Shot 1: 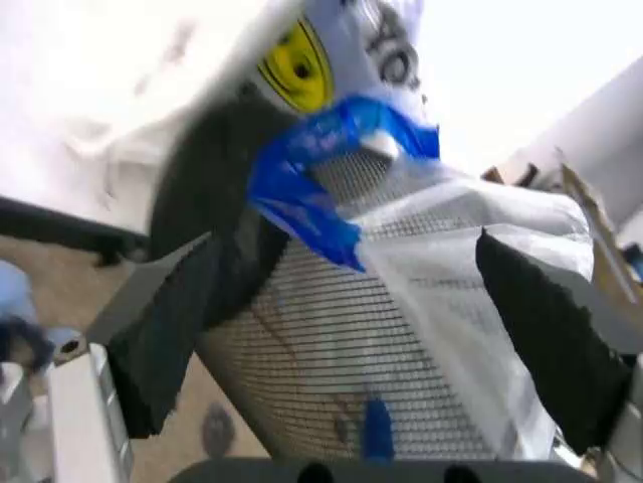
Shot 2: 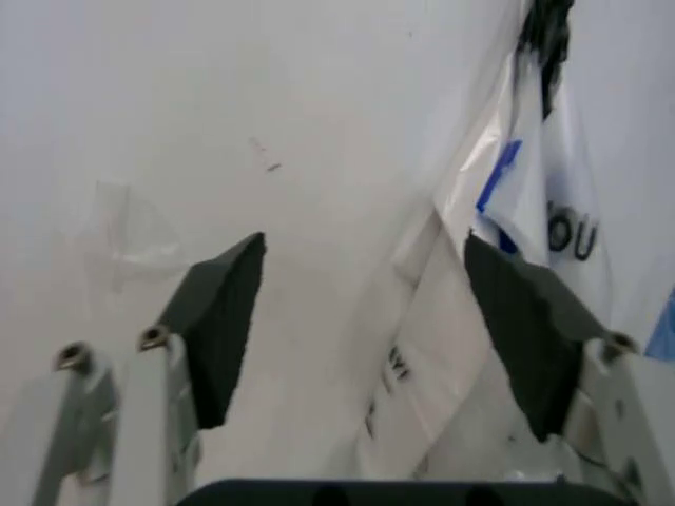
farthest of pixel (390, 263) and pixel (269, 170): pixel (390, 263)
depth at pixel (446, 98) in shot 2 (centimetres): 34.3
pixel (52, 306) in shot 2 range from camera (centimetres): 27.6
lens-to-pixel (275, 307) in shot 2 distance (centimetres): 34.7
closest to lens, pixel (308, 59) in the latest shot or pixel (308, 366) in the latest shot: pixel (308, 59) in the latest shot
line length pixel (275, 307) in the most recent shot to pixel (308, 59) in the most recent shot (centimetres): 17.8
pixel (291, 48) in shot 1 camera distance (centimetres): 34.1
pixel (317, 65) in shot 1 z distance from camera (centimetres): 34.7
